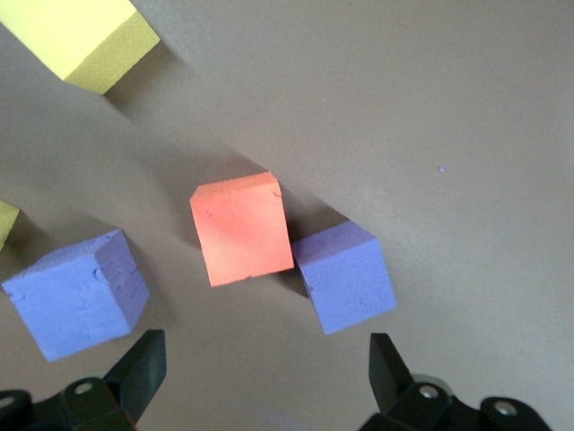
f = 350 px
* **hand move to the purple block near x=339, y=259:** right: 0.05 meters, up: 0.03 meters, forward: 0.09 meters
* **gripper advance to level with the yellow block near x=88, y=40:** 0.04 meters
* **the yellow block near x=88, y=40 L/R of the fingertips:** left
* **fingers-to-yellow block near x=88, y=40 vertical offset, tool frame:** up: 0.16 meters
